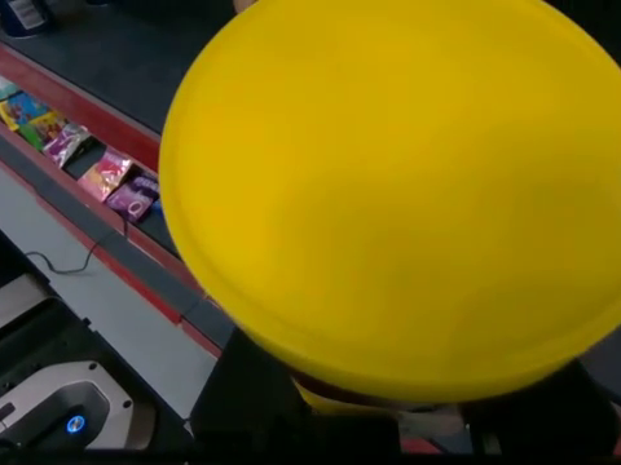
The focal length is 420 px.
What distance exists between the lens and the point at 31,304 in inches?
18.81

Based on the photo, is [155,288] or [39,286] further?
[155,288]

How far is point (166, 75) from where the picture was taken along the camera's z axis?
0.502m

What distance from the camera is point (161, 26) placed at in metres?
0.582

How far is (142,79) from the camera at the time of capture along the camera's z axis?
501mm

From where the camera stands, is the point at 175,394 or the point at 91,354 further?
the point at 175,394

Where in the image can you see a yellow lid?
(412, 194)

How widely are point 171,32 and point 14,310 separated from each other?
14.95 inches

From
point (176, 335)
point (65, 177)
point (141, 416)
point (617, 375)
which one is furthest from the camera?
point (176, 335)

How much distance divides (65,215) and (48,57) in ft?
3.521

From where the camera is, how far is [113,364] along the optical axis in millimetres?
440

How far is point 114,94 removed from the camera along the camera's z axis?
0.487 metres

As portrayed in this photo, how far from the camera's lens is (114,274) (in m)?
1.393

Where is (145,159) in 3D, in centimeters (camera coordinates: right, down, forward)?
(-16.9, -7.5, 45.1)

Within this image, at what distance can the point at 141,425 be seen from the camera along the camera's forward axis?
0.396 m

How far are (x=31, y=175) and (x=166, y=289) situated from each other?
77.4cm

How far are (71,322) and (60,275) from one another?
1104 mm

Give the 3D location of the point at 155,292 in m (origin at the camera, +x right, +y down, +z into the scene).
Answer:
(-0.452, 0.178, 1.288)
